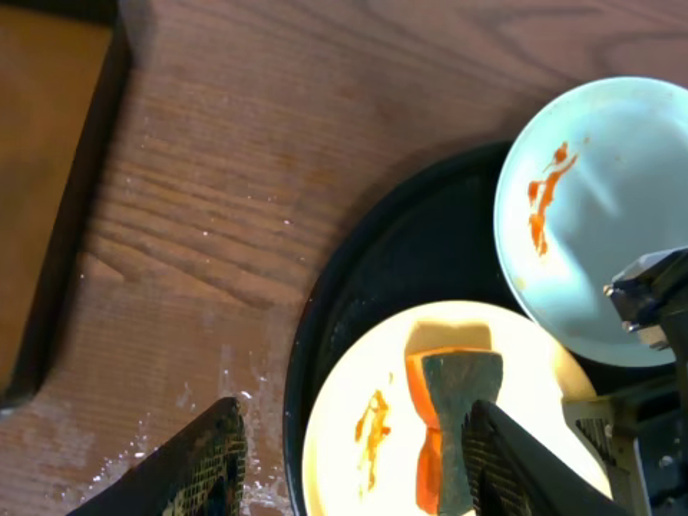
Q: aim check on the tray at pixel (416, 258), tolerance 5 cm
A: No
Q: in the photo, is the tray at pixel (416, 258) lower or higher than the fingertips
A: Higher
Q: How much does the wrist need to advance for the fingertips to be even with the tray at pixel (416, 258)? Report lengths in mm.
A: About 206 mm
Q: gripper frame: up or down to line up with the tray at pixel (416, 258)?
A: Down
